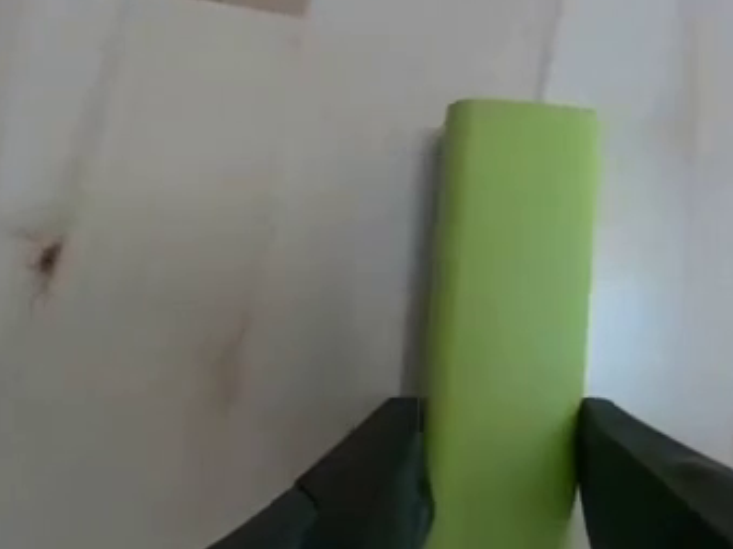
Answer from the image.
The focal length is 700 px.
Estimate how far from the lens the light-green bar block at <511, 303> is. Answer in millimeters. ~103 millimetres
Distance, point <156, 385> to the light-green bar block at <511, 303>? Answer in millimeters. ~59 millimetres
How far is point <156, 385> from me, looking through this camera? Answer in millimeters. ~117 millimetres
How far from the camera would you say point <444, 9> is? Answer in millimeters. ~126 millimetres
